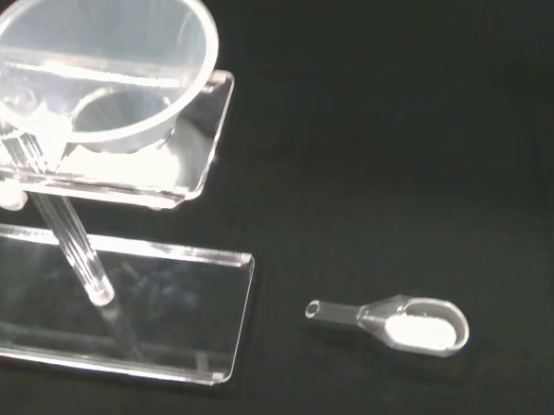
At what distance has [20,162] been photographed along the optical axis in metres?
0.246

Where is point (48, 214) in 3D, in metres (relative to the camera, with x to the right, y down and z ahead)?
(-0.124, 0.004, 0.319)

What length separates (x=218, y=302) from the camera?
403mm

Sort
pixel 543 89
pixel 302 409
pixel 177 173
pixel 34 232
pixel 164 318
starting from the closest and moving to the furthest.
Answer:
pixel 177 173, pixel 302 409, pixel 164 318, pixel 34 232, pixel 543 89

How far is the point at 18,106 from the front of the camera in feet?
0.738

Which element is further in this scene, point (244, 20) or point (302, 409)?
point (244, 20)

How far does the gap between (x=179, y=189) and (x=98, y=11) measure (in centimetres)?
8.6

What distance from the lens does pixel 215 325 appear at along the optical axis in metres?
0.393

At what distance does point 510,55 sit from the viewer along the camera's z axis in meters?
0.565

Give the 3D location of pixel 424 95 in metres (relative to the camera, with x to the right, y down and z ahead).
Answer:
(0.136, -0.104, 0.532)

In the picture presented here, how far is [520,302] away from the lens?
404 mm

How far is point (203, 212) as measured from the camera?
1.487 feet

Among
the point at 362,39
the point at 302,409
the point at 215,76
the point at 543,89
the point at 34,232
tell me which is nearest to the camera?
the point at 215,76

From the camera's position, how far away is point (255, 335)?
1.279ft

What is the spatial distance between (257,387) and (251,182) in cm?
16.9

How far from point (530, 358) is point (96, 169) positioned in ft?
0.984

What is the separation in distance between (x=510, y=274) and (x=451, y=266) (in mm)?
42

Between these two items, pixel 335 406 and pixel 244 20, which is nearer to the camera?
pixel 335 406

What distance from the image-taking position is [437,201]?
1.499ft

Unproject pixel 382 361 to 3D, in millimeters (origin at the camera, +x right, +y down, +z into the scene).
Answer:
(69, 101, 378)

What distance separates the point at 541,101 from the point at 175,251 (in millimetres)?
353

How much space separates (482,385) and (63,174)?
28.3 centimetres

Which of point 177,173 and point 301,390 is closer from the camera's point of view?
point 177,173
